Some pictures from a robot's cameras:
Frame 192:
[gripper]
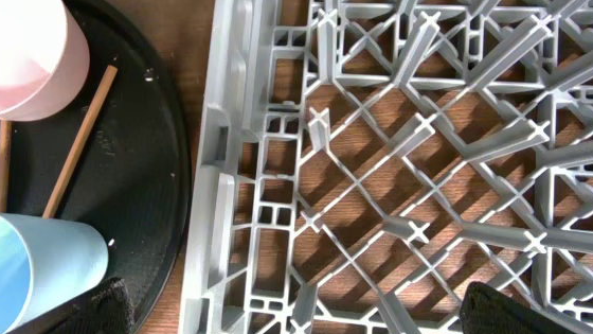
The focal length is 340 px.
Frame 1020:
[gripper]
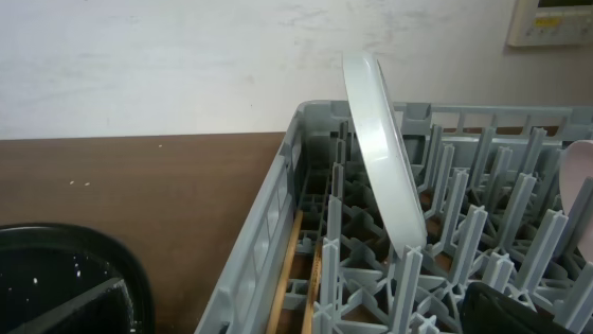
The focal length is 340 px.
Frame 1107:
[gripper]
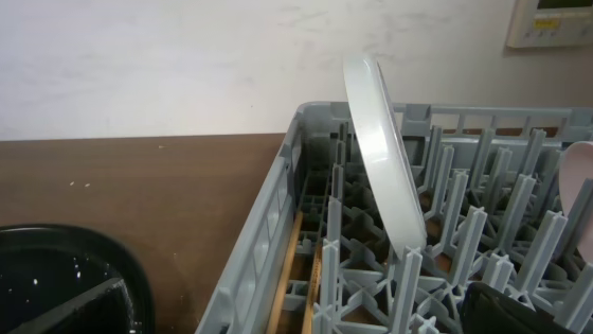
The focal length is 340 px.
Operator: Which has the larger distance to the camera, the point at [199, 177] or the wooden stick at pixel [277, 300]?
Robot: the point at [199, 177]
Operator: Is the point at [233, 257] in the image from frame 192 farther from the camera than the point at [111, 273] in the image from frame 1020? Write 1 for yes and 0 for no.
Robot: 0
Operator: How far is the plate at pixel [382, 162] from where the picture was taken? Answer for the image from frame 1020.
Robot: 22.2 cm
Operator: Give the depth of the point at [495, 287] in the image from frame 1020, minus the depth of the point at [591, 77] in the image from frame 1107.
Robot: -36.2 cm
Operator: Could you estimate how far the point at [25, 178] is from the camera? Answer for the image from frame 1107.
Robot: 51.2 cm
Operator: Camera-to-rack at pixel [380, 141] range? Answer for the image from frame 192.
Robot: 26.6 cm
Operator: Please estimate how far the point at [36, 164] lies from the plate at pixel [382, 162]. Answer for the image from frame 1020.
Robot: 57.7 cm
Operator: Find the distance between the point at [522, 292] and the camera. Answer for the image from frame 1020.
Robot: 28.1 cm
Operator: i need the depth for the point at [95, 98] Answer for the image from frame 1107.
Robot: 59.9 cm
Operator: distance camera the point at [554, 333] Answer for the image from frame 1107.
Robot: 6.5 cm
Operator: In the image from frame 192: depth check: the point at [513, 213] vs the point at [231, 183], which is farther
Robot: the point at [513, 213]
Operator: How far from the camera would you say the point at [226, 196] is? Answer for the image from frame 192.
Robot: 20.2 cm
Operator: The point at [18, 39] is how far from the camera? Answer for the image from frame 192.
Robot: 29.5 cm
